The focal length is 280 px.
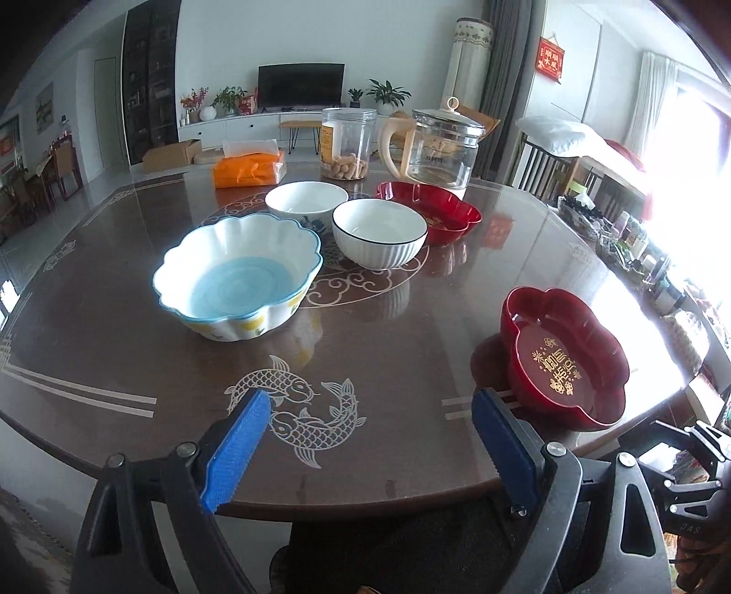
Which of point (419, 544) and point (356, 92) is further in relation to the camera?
point (356, 92)

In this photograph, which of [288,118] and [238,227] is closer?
[238,227]

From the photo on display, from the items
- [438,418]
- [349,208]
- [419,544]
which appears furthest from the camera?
[349,208]

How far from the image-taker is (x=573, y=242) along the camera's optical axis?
0.53m

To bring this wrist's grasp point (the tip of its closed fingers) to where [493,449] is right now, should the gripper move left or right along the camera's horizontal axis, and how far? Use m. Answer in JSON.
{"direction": "right", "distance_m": 0.046}

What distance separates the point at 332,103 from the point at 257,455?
10.073ft

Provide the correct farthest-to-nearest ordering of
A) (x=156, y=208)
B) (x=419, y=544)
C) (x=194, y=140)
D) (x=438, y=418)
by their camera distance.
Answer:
(x=194, y=140)
(x=156, y=208)
(x=438, y=418)
(x=419, y=544)

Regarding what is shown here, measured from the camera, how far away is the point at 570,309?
0.935ft

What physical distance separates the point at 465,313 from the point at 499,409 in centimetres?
22.9

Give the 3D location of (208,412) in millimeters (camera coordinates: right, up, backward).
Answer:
(-132, -81, -193)

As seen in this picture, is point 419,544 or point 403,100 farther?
point 403,100

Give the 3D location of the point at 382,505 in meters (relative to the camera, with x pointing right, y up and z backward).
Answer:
(0.009, -0.136, -0.167)

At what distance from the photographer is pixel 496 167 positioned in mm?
2246

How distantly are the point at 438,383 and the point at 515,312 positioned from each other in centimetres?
12.6

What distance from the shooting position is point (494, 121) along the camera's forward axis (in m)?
1.66

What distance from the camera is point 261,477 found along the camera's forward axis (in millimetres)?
168

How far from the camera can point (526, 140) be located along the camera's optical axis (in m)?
1.81

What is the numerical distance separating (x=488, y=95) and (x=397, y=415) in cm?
294.8

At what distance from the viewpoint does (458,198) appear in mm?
454

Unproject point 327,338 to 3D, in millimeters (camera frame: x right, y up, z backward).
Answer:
(-40, -23, -263)

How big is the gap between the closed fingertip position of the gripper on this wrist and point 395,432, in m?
0.10

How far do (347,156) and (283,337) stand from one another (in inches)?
17.09

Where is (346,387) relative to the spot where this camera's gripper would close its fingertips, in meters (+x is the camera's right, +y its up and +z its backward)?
(-0.019, -0.026, -0.100)

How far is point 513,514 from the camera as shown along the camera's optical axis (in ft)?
0.58

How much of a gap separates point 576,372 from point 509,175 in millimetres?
2566

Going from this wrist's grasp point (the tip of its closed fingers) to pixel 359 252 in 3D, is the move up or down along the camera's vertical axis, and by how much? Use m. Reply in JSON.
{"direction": "up", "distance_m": 0.100}

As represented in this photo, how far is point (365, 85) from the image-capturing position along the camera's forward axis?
214.0 centimetres
